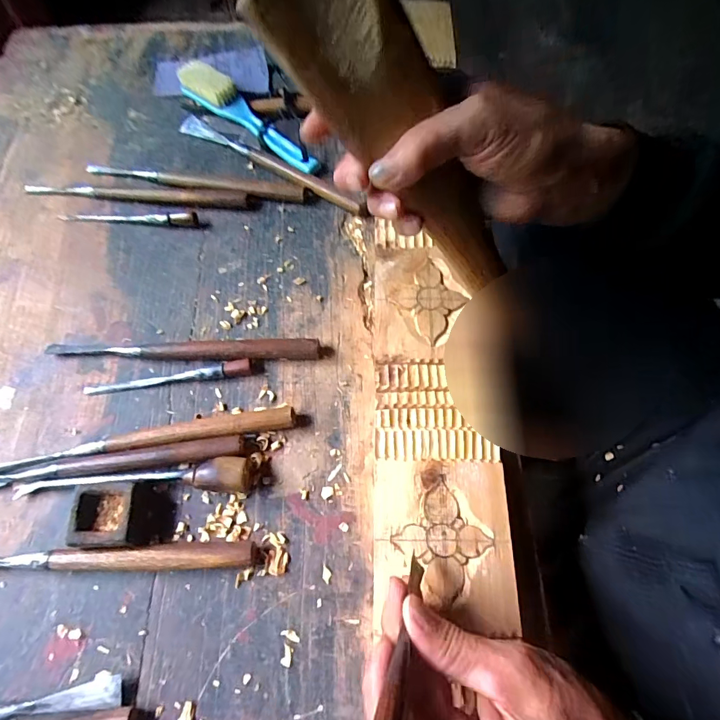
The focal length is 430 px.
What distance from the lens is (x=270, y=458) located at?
365 millimetres

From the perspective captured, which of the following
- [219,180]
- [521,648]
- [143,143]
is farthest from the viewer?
[143,143]

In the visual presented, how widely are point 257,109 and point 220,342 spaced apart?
0.323m

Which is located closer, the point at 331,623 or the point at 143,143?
the point at 331,623

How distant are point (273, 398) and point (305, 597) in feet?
0.529

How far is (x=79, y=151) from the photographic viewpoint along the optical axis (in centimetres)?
51.9

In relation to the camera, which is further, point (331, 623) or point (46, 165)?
point (46, 165)

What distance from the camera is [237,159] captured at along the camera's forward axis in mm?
507

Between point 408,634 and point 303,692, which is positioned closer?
point 408,634

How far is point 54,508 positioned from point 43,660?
107 millimetres

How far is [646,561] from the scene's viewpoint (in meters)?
0.331

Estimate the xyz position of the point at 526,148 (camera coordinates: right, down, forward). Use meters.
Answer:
(0.090, -0.114, 0.231)

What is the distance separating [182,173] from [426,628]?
50.5cm

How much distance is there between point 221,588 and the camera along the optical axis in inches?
12.86

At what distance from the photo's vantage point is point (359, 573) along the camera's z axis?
0.327m

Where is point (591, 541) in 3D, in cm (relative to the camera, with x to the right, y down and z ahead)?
(19.7, 15.5, 36.5)

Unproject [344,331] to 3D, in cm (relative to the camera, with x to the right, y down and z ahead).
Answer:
(-1.5, -2.8, 41.0)

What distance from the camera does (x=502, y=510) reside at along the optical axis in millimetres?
319

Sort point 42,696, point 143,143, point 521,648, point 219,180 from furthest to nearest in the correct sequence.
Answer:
point 143,143 > point 219,180 > point 42,696 > point 521,648

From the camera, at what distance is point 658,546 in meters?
0.329

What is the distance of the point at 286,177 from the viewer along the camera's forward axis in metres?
0.483

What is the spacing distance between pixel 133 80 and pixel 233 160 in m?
0.208

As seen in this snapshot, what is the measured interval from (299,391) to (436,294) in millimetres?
152
